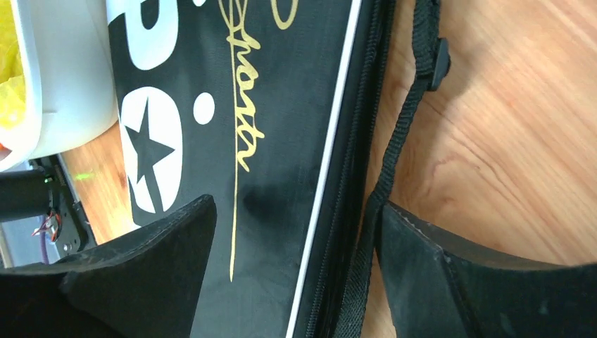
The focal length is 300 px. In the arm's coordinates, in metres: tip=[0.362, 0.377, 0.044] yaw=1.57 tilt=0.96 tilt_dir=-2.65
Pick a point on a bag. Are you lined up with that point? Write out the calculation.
Bag: pixel (249, 77)
Spot straight below the gripper: (283, 203)
Offset right in the picture ≈ -0.011 m
Offset up in the picture ≈ 0.061 m
Picture right, in the arm's axes = (cos(yaw), sin(yaw)) = (cos(1.57), sin(1.57)) = (0.001, 1.000)
Picture up, in the arm's axes = (-sin(yaw), cos(yaw)) = (-1.000, 0.001)
Move = offset right × picture right + offset up × picture up = -0.011 × (0.001, 1.000) + 0.061 × (-1.000, 0.001) = (-0.061, -0.011) m
Goal = tip + move = (0.362, 0.377) + (-0.061, -0.011) = (0.301, 0.366) m
Distance to move = √((-0.061)² + (-0.011)²) = 0.062 m
Lined up (within 0.02 m)? 0.062 ≥ 0.02, so no
